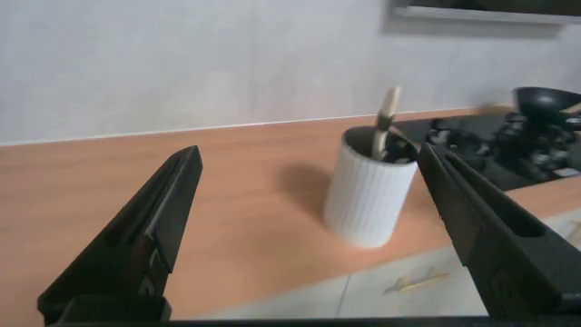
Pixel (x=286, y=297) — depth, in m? 0.505
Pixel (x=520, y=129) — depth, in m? 1.075
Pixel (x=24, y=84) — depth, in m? 0.732
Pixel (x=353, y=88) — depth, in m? 1.065
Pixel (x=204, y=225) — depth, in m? 0.583
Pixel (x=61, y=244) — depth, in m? 0.514
